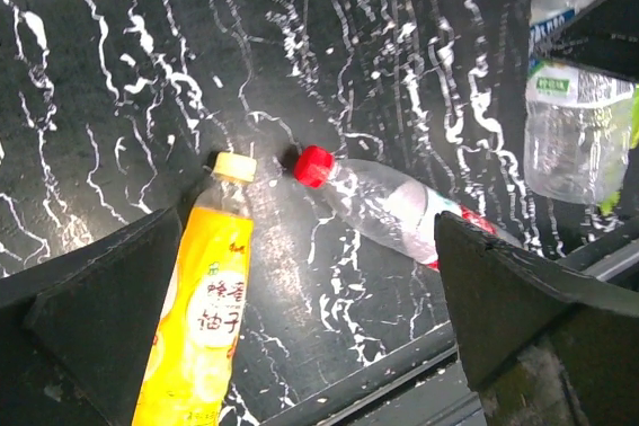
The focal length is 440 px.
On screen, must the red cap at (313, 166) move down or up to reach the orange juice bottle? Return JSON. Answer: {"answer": "down"}
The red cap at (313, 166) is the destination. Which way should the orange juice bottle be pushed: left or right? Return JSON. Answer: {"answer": "right"}
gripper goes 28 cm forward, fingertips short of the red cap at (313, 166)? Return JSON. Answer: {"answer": false}
